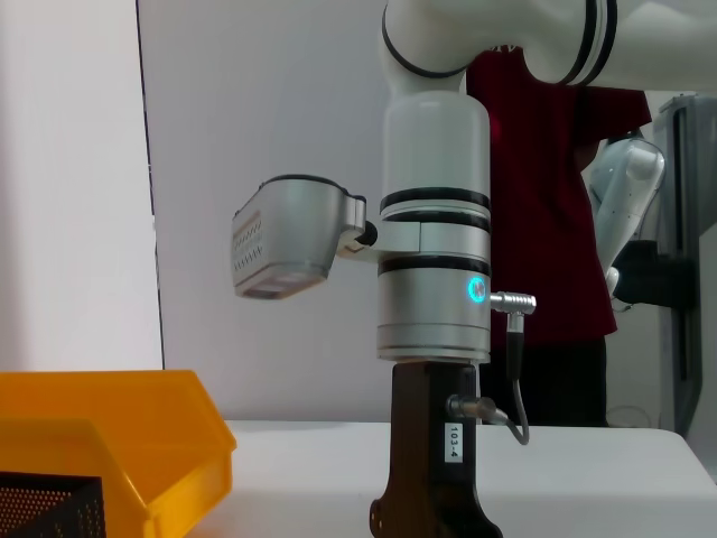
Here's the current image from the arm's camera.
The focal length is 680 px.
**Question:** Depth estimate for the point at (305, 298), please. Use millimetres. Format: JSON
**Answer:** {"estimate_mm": 844}

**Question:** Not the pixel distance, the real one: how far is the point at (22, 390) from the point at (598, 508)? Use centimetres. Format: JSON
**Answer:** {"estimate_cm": 47.6}

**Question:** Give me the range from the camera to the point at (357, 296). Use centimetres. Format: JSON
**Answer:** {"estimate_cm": 83.3}

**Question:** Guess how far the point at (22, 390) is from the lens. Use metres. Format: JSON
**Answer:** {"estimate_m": 0.573}

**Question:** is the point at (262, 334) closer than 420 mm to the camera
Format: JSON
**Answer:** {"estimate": false}

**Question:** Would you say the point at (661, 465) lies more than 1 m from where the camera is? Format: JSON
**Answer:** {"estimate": false}

